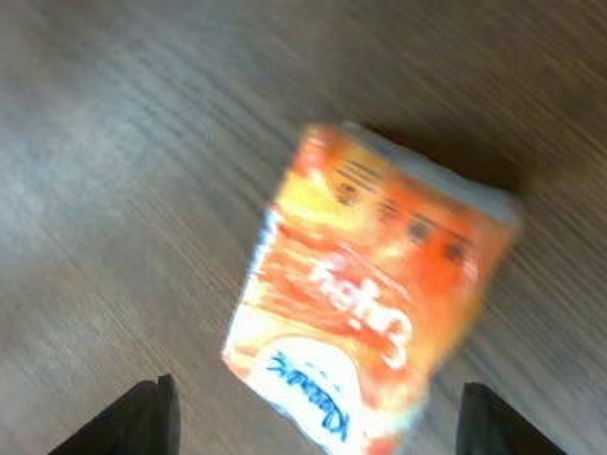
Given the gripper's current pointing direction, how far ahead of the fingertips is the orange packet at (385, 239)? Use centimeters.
Approx. 2.9 cm.
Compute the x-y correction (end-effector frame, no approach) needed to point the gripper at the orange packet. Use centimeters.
Right: 1.7 cm, up: 2.1 cm.
